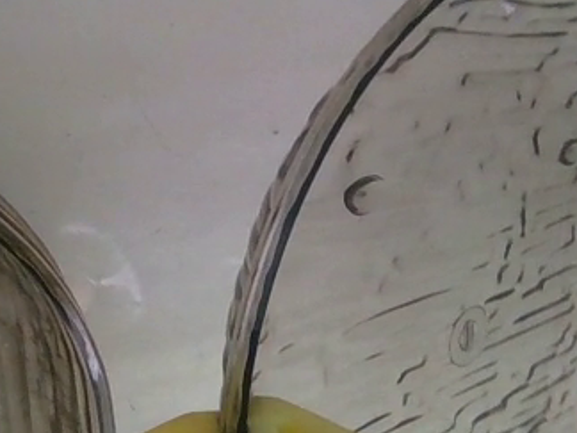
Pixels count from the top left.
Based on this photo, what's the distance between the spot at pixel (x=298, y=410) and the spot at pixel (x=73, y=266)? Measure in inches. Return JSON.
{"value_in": 2.9}
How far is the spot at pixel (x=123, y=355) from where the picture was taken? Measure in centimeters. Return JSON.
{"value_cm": 15.7}
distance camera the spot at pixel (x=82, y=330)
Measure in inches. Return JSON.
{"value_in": 5.0}
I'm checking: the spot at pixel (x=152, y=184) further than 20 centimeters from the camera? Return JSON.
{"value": false}
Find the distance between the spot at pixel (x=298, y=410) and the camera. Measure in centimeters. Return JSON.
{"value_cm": 8.8}
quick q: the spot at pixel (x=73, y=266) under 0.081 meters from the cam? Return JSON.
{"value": false}
